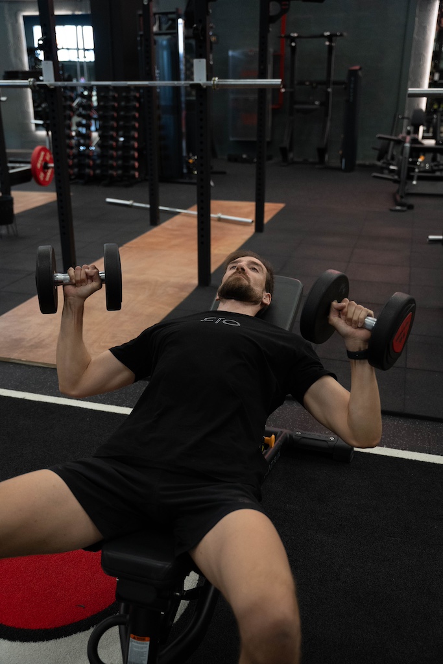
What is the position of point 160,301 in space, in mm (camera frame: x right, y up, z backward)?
(-392, 198, -3730)

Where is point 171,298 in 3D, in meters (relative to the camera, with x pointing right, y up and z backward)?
(-0.33, 0.22, -3.78)

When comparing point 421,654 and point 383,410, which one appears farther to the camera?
point 383,410

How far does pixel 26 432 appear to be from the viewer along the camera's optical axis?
7.71 ft

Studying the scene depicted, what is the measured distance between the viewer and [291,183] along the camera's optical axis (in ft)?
26.2

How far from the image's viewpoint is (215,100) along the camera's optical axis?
10016 mm

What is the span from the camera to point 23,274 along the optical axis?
4289 mm

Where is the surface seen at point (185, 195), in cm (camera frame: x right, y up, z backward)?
(-44, 168, -716)

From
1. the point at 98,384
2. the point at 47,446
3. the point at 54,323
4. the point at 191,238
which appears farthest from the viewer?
the point at 191,238

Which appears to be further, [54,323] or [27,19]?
[27,19]

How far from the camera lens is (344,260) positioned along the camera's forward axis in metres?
4.63

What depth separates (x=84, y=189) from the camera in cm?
762

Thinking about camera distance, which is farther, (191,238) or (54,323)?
(191,238)

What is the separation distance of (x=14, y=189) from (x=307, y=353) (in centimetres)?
715

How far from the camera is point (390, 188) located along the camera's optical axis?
778 centimetres

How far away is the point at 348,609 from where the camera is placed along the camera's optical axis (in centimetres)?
155

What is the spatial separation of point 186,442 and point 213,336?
32 centimetres

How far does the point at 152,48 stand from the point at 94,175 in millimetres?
3229

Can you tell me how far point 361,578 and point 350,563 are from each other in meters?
0.06

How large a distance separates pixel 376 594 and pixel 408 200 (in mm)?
6114

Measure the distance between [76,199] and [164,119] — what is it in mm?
1663

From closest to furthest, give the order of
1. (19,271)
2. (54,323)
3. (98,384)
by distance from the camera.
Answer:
(98,384) < (54,323) < (19,271)

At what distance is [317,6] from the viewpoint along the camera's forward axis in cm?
893
